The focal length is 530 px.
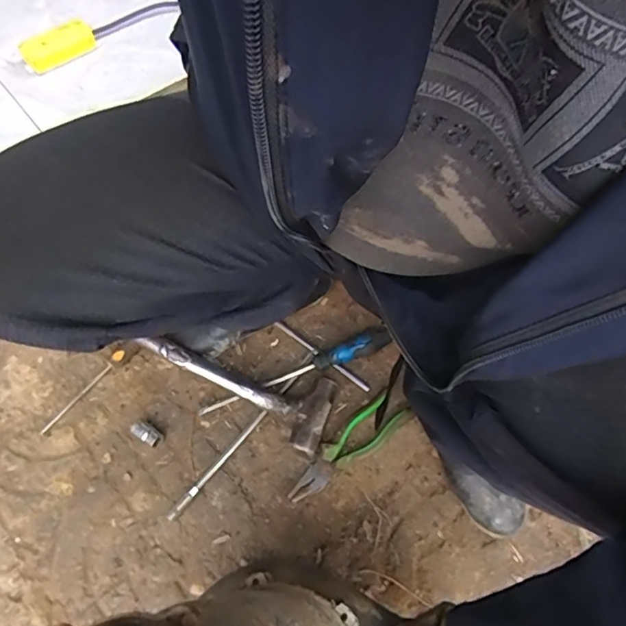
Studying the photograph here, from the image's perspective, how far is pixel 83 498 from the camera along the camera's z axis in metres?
0.663

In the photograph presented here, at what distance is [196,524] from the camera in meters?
0.646

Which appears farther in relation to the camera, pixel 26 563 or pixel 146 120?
pixel 26 563

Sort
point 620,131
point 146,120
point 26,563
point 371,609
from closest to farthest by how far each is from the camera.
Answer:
1. point 620,131
2. point 146,120
3. point 371,609
4. point 26,563

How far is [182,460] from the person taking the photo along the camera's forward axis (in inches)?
27.02

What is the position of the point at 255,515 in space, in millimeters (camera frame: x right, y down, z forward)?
(-71, 252, 656)

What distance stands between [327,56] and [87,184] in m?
0.320

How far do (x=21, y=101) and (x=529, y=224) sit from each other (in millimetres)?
891

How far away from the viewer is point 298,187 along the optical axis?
0.187 meters

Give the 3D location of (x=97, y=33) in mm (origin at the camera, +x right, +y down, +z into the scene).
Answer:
(-379, -490, 926)

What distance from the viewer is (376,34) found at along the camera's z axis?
0.457ft

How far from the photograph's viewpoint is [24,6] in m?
0.980

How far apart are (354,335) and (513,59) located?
57.6 centimetres

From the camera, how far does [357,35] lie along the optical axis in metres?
0.139

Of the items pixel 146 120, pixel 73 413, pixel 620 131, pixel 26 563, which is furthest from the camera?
pixel 73 413

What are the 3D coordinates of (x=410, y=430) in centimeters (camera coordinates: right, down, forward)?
(13.2, 15.9, 71.3)

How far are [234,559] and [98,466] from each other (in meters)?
0.212

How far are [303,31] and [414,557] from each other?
0.626 metres

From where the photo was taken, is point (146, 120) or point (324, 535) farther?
point (324, 535)

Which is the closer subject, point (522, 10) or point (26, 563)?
point (522, 10)

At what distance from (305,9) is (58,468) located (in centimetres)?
69.4

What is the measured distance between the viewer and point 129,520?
0.650m

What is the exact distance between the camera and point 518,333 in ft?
0.791
